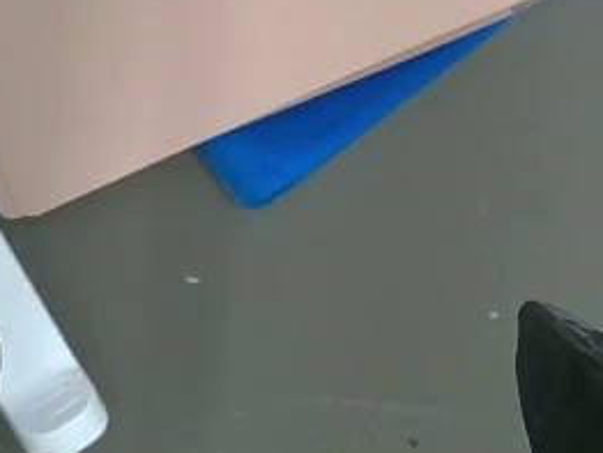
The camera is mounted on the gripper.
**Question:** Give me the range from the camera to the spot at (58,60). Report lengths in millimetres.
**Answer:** about 331 millimetres

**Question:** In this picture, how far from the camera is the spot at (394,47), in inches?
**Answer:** about 14.0 inches

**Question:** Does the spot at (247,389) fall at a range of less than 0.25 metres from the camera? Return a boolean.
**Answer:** false

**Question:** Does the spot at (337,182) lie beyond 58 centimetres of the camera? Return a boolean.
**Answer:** false

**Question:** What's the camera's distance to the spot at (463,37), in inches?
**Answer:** about 15.6 inches

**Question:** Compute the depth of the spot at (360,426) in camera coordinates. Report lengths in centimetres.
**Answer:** about 35.7 centimetres

